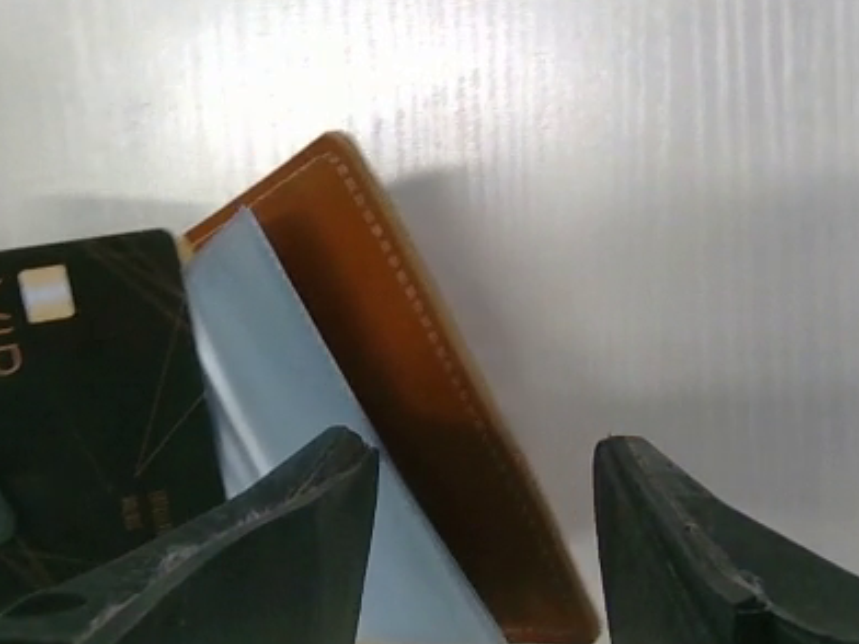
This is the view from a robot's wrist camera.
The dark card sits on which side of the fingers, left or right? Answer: left
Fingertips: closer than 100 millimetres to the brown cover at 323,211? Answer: yes
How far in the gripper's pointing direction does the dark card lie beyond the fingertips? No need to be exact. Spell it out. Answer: thirty-three millimetres
